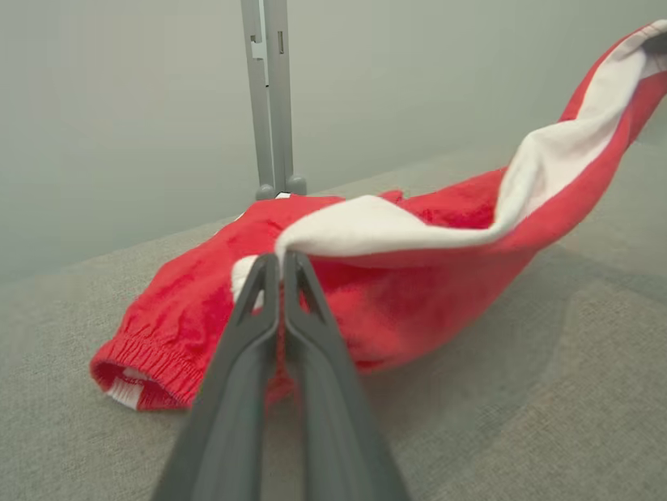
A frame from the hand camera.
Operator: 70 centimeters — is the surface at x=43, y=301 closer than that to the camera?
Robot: Yep.
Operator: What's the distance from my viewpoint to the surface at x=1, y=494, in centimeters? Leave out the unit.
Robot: 16.7
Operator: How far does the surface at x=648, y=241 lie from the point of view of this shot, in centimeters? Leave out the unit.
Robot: 37.9
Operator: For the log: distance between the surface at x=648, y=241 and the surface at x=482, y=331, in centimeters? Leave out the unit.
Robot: 21.3
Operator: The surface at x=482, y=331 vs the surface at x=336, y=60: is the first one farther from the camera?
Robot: Nope.
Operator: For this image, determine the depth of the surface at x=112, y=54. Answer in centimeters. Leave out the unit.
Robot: 51.4
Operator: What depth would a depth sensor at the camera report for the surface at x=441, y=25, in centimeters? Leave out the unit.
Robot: 82.0
